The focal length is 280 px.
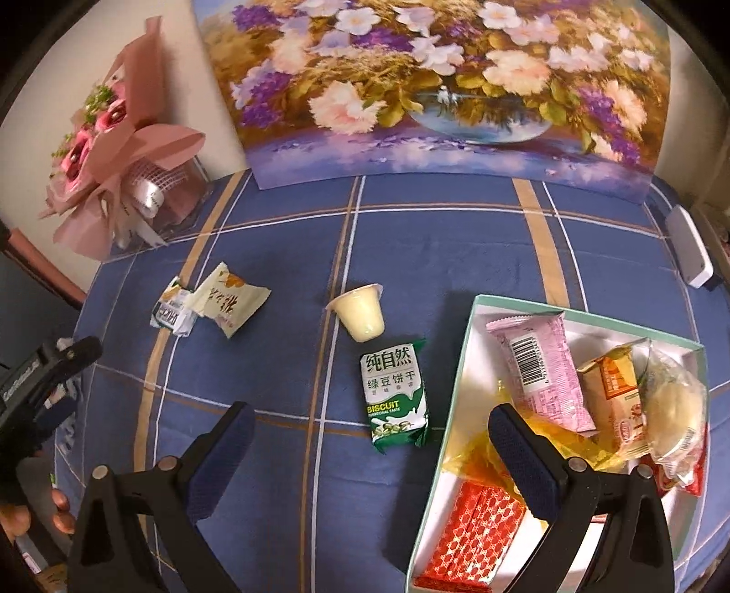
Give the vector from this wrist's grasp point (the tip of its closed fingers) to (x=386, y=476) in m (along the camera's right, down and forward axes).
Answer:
(0.011, 0.079, 0.056)

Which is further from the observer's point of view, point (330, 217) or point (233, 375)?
point (330, 217)

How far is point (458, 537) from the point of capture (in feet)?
0.474

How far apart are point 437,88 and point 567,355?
0.287 m

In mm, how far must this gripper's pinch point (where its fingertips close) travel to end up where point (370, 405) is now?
62

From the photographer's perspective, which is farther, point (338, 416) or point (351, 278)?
point (351, 278)

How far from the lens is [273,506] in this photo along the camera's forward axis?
0.608 feet

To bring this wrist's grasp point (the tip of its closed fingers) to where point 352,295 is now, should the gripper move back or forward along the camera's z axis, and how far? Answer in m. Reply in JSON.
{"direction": "forward", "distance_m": 0.078}

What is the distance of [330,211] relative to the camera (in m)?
0.308

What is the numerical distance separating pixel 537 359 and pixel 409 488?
0.425 feet

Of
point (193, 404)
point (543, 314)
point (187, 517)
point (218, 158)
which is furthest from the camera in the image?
point (218, 158)

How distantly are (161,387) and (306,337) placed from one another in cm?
19.4

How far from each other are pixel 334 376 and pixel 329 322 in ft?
0.164

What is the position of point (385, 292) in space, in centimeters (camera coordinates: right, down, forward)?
(1.4, -2.6, 24.9)

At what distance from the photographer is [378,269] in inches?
10.27

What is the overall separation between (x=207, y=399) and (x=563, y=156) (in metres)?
0.489

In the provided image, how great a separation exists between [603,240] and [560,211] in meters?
0.064

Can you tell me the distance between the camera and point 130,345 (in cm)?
29.0

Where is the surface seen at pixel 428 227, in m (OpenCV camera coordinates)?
(0.061, -0.097, 0.273)

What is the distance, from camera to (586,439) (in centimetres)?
12.7

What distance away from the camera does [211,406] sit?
9.14 inches

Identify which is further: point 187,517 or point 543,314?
point 543,314

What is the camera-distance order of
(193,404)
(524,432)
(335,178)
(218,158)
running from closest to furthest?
(524,432)
(193,404)
(335,178)
(218,158)

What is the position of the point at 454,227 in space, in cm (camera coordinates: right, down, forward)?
(8.7, -9.6, 26.7)

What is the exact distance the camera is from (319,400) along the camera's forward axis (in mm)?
219

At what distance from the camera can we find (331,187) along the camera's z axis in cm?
32.9

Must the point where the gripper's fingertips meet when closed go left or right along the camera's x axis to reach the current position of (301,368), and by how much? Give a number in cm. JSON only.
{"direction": "left", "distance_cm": 5.9}
